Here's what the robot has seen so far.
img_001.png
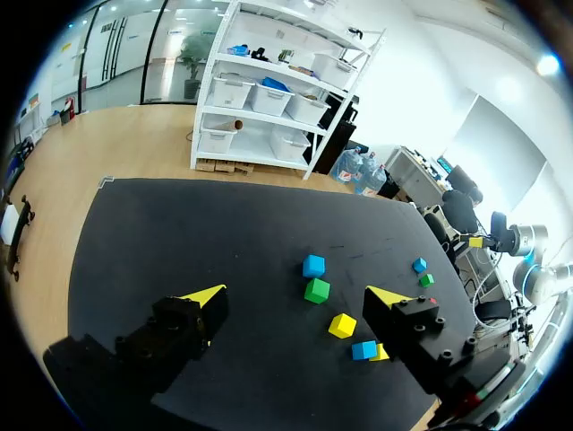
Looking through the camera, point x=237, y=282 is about 27 centimetres away.
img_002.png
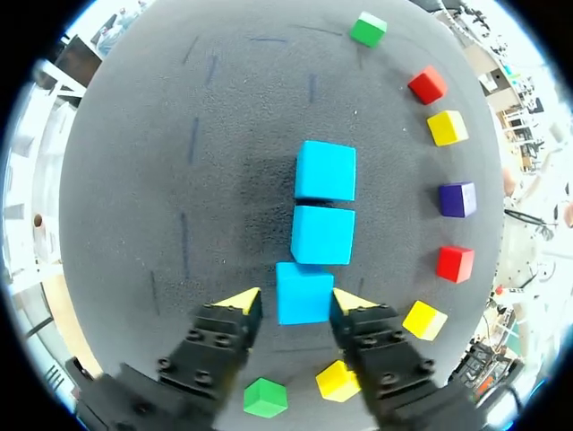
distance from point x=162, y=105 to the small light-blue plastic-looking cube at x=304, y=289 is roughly 17 centimetres
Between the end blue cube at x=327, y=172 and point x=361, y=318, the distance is 7 centimetres.
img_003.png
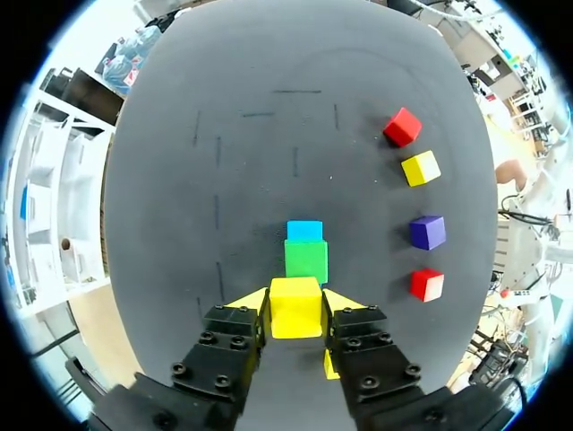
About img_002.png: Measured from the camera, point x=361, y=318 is 7 centimetres away.
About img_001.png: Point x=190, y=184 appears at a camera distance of 36 centimetres.
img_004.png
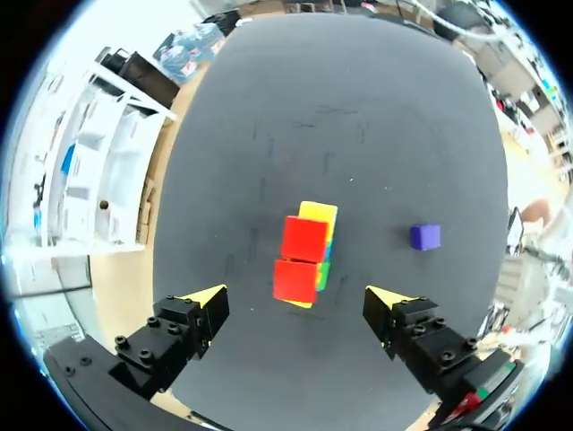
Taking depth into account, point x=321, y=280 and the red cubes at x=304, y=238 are 8 centimetres apart.
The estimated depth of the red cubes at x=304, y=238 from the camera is 13 centimetres.
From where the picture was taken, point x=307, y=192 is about 25 centimetres away.
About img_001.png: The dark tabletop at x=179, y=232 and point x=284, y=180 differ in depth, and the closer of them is the dark tabletop at x=179, y=232.
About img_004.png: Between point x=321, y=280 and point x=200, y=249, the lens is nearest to point x=321, y=280.
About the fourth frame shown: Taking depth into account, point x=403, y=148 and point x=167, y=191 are 41 centimetres apart.
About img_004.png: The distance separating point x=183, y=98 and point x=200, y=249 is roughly 159 centimetres.
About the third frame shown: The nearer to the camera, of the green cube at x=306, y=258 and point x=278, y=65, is the green cube at x=306, y=258.
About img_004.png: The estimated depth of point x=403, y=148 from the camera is 23 centimetres.
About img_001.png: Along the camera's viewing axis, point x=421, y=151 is 252 centimetres out.
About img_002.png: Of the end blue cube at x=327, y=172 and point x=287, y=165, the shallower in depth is the end blue cube at x=327, y=172.
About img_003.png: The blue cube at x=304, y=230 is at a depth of 16 centimetres.
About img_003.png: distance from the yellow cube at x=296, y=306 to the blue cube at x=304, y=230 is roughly 7 centimetres
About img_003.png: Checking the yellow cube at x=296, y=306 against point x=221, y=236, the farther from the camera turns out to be point x=221, y=236.
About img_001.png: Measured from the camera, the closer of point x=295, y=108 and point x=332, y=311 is point x=332, y=311.
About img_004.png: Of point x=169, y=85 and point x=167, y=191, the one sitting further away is point x=169, y=85.
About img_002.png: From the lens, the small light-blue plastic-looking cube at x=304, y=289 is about 10 centimetres away.
